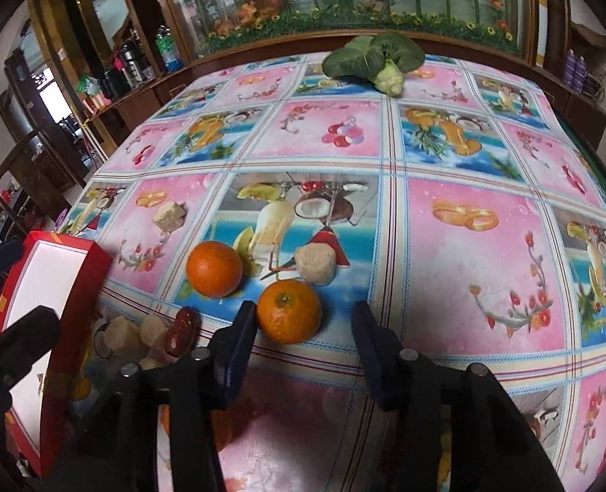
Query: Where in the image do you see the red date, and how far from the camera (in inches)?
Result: column 181, row 328, 4.9 inches
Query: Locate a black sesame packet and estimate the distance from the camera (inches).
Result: no black sesame packet visible
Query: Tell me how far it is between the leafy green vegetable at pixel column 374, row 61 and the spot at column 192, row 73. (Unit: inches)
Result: 51.3 inches
